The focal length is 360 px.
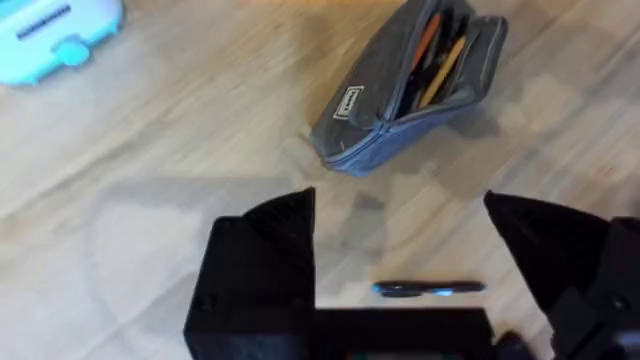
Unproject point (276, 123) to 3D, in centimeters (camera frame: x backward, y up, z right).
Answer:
(-38.1, 6.3, -4.2)

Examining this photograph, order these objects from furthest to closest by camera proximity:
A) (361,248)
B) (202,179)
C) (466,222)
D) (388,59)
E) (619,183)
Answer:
(619,183) → (466,222) → (361,248) → (202,179) → (388,59)

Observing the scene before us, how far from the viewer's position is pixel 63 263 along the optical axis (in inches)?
12.68

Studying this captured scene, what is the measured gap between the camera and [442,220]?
1.376 ft

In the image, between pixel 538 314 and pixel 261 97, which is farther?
pixel 538 314

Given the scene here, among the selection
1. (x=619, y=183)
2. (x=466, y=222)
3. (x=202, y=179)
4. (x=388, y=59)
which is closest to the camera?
(x=388, y=59)

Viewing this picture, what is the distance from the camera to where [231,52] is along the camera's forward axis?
1.236ft

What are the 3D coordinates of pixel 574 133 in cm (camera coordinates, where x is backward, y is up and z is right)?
(-47.7, 6.6, 33.7)

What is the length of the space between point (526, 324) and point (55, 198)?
52.1 cm

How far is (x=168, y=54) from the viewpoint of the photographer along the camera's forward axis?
362 millimetres

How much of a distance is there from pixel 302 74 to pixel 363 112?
103mm

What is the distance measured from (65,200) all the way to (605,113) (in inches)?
25.51

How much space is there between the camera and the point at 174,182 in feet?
1.153

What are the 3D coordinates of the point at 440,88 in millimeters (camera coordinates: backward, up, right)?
(-389, 102, 132)

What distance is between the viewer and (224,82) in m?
0.372

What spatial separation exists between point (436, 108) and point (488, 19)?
0.142 meters

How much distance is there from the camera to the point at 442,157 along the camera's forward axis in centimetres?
42.6

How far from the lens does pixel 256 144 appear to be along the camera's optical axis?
0.374 metres

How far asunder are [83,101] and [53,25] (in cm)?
7.7

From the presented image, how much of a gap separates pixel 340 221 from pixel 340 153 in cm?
8.7

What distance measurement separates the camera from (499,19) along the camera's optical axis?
36.5 centimetres

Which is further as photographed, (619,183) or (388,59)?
(619,183)

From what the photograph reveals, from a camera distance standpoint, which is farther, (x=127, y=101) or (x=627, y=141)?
(x=627, y=141)
